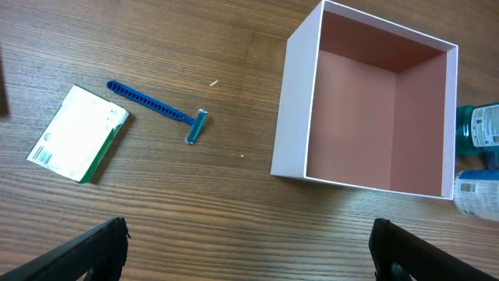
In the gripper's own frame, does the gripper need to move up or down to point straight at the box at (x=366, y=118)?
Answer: down
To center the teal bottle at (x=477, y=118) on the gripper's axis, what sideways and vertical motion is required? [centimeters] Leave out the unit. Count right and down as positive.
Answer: (+33.3, +5.9)
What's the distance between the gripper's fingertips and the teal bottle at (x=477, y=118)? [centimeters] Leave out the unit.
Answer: 43.4
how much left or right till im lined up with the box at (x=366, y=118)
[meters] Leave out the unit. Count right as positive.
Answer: +0.173
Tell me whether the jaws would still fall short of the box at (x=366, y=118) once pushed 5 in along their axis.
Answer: Yes.
